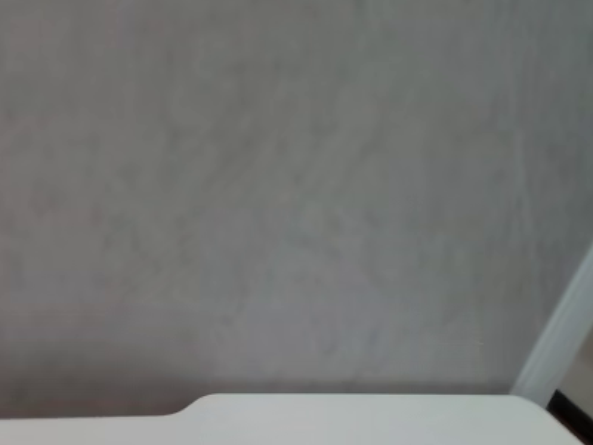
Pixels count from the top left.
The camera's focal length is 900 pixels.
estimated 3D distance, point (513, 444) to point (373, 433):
0.146 m
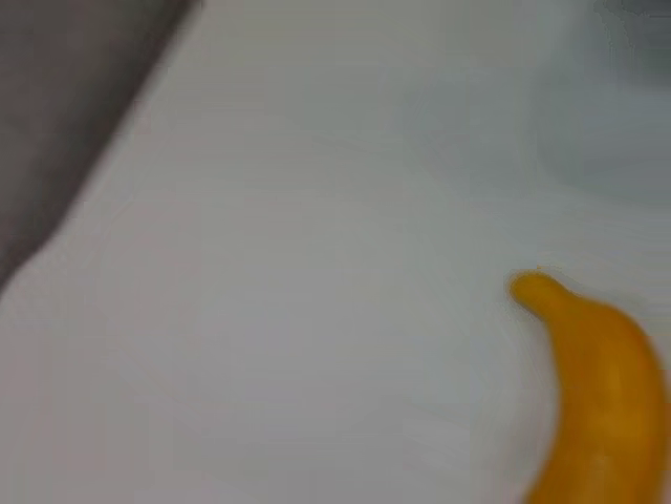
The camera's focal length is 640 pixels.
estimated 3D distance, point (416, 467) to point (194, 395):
0.132 m
